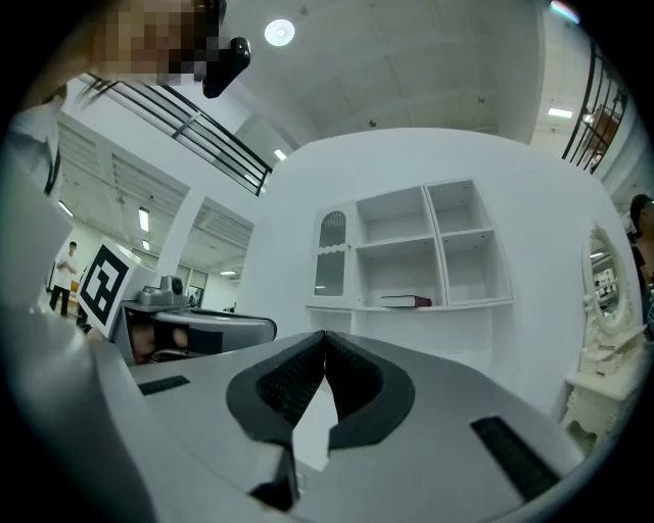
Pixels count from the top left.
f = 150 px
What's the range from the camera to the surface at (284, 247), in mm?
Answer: About 1571 millimeters.
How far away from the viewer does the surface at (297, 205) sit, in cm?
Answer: 169.2 centimeters or so.
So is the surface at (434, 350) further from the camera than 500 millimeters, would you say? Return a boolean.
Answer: True
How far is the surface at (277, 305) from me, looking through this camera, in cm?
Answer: Maybe 136.7 centimeters.
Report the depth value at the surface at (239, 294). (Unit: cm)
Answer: Looks like 176.9 centimeters.
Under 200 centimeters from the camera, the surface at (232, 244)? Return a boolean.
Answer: False
